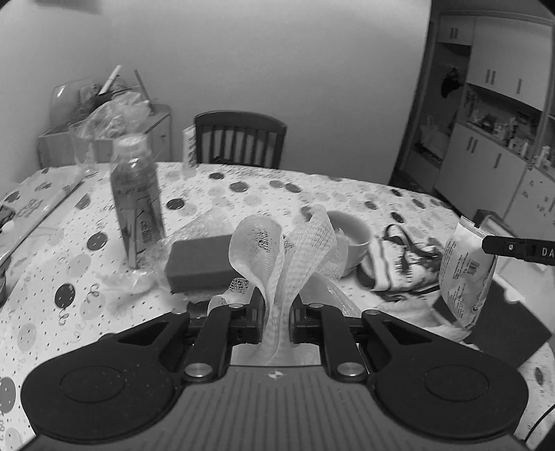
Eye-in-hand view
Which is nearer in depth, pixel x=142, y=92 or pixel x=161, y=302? It's pixel x=161, y=302.
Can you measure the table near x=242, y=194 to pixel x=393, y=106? I'd say 45.4 in.
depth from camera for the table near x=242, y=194 It's about 22.1 in away.
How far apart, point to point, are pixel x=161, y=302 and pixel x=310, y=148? ~47.4 in
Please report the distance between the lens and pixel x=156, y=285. About 12.9 in from the camera.
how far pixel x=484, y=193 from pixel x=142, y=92 My estimate is 103.8 in.
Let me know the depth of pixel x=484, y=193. Pixel x=484, y=193 sits about 69.3 in away.
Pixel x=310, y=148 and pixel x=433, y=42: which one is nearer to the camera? Pixel x=310, y=148, it seems.
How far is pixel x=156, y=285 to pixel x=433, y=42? Just about 139.0 in.
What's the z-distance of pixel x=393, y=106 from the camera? Roughly 47.9 in from the viewpoint.
